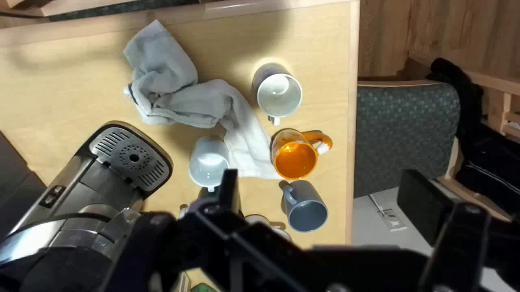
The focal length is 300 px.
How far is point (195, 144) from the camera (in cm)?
61.5
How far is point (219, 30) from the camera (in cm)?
53.4
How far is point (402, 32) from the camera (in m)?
1.445
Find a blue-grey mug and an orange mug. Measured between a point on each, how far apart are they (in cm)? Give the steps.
Blue-grey mug: pixel (307, 213), depth: about 70.4 cm
Orange mug: pixel (295, 162), depth: about 61.7 cm
Offset in the image plane: about 13.1 cm
Depth offset = 70.4 - 61.7 = 8.7 cm
Straight-line distance = sqrt(offset in the image plane^2 + depth offset^2) = sqrt(13.1^2 + 8.7^2) = 15.7 cm
